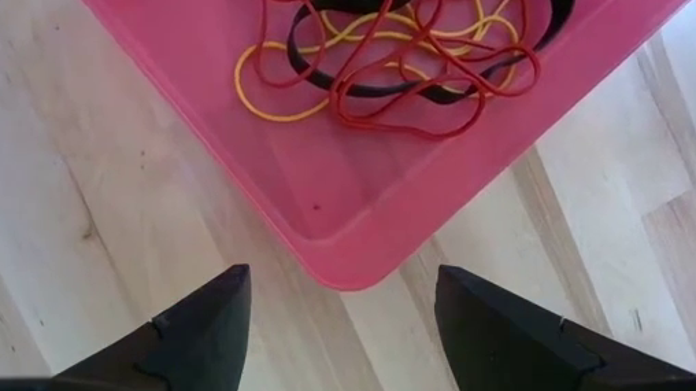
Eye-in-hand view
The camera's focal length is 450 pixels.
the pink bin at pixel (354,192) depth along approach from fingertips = 4.6 in.
